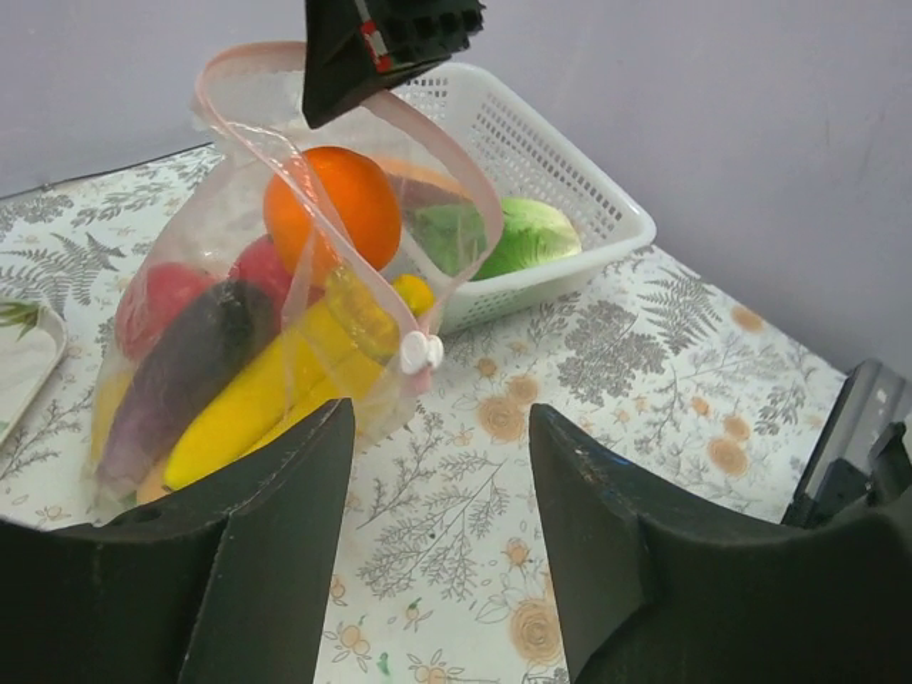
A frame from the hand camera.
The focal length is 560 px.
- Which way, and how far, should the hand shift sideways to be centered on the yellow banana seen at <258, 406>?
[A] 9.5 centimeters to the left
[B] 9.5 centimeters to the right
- [A]
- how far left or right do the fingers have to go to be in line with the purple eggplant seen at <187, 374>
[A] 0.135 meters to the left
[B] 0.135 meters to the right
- [A]
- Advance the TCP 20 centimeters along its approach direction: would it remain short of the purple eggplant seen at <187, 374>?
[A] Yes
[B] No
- [B]
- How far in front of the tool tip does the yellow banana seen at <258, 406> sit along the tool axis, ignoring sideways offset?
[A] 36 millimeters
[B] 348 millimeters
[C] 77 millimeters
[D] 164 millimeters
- [C]
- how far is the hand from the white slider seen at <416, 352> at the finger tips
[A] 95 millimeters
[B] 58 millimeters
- [B]
